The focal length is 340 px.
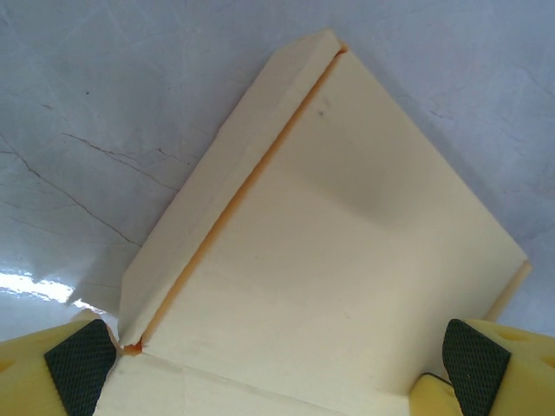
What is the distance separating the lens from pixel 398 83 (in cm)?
15.1

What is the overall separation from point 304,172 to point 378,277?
0.171 ft

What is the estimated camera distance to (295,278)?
4.24 inches

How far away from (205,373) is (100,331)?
0.114 feet

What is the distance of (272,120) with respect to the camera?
0.09 meters

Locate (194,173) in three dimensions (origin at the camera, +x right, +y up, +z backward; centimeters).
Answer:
(-2.8, 1.3, -12.3)

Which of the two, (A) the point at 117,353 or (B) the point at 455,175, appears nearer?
(A) the point at 117,353

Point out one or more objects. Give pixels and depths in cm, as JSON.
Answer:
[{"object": "box", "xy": [330, 261], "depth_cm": 11.2}]

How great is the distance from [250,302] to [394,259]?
0.06 metres

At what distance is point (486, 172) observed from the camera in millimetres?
192

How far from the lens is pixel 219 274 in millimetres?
96

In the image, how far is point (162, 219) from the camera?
12.5cm

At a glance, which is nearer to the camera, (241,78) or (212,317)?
(212,317)

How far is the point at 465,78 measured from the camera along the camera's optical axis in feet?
0.54

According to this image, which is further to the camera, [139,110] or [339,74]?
[139,110]

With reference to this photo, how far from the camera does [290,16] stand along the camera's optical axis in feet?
0.41

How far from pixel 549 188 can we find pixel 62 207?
0.899ft

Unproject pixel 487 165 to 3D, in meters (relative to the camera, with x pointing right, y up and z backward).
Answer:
(0.122, 0.024, -0.191)
